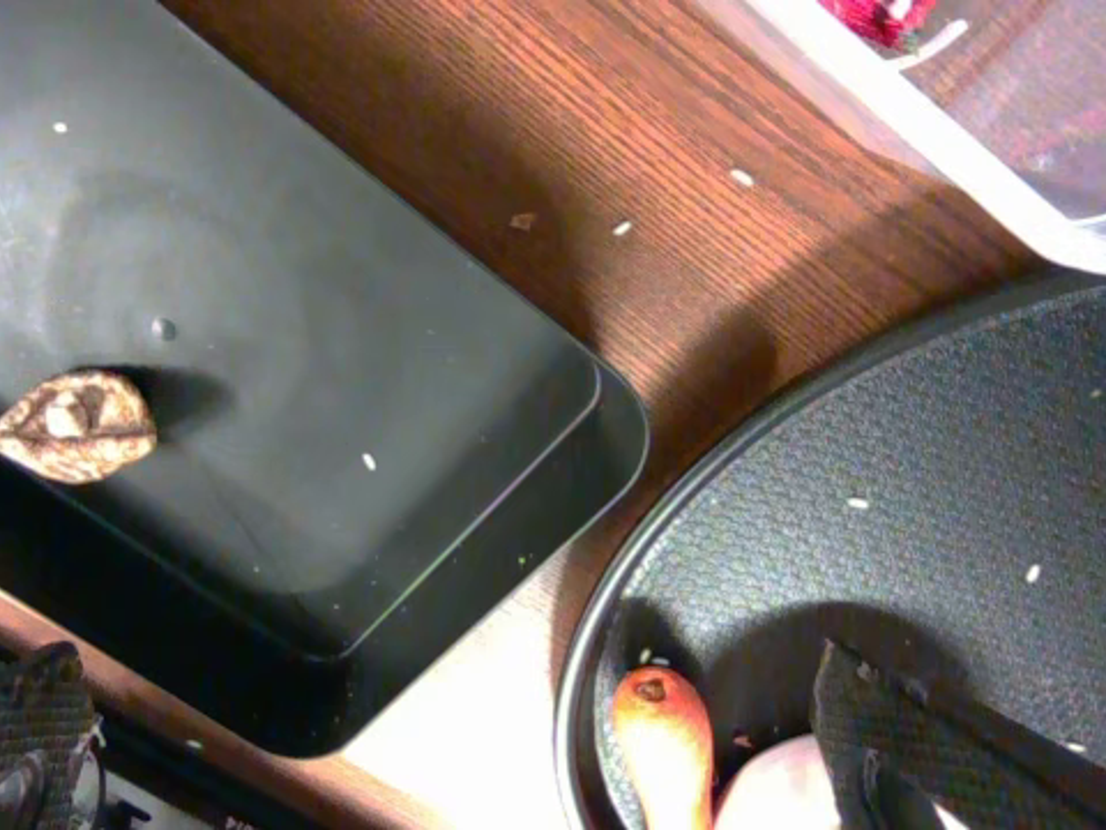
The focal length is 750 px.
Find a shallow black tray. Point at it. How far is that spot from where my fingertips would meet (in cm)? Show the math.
Where the fingertips would meet: pixel (450, 681), depth ≈ 9.5 cm
Shallow black tray: pixel (54, 185), depth ≈ 22.8 cm
Ahead = object depth - fingertip depth = 22.8 - 9.5 = 13.3 cm
Right of the fingertips ≈ -12.3 cm
Down from the fingertips ≈ -10.4 cm
Distance = √(ahead² + right² + down²) = √(13.3² + (-12.3)² + (-10.4)²) = 20.9 cm
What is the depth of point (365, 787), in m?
0.330
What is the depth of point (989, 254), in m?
0.214
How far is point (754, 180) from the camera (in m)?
0.212
